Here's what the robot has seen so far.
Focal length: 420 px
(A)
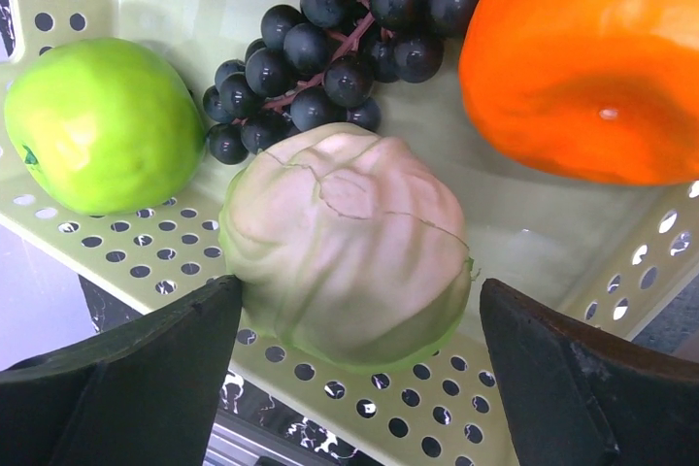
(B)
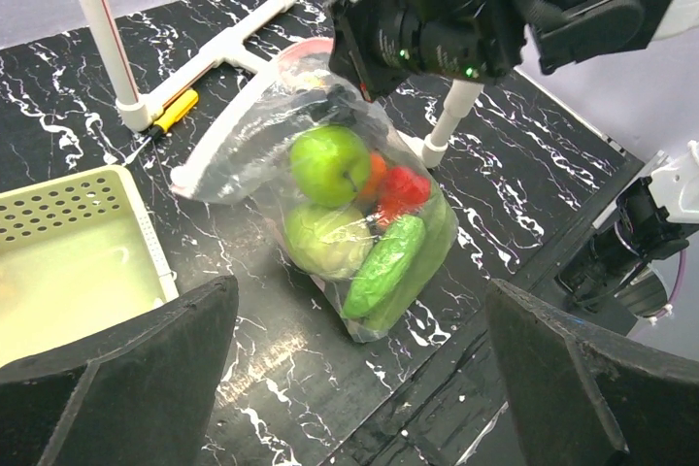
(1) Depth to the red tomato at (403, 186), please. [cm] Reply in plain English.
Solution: I'd say 43.3 cm.
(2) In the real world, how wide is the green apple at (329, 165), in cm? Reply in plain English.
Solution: Somewhere near 7.5 cm.
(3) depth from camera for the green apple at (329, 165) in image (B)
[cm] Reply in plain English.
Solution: Maybe 38.3 cm.
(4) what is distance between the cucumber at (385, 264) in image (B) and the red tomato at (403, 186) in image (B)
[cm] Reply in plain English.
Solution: The distance is about 8.3 cm.
